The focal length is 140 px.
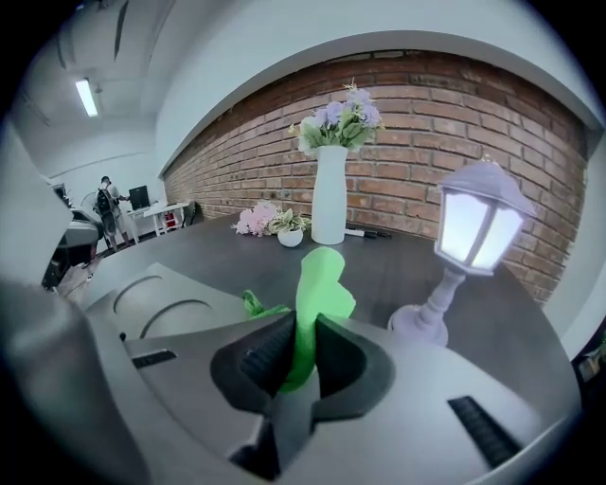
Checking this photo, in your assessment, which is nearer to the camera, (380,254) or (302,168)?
(380,254)

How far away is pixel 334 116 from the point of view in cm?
21.8

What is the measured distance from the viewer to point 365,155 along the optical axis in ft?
1.44

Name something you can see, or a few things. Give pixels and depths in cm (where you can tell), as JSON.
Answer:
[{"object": "cloth", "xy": [317, 290], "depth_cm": 10.5}, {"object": "box", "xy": [165, 298]}, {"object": "lit lamp", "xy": [465, 248]}]

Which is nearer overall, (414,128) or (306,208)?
(414,128)

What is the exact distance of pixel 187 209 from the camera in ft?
4.53

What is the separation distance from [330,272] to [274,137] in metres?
0.76

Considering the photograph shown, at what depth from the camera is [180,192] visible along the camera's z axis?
174.5 centimetres

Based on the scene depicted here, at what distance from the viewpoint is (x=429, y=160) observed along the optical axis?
1.090 ft

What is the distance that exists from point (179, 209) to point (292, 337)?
7.146ft

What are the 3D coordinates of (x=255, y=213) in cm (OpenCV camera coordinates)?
(-15.4, -9.2, 41.7)

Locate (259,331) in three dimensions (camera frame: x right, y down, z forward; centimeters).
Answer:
(-2.5, 4.7, 6.8)

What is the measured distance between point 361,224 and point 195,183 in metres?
1.72

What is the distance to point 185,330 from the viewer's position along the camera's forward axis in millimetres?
89

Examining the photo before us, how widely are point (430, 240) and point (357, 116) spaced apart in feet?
1.45

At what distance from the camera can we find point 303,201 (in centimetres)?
64.2

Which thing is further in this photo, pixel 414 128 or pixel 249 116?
pixel 249 116

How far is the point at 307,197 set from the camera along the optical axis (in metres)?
0.62
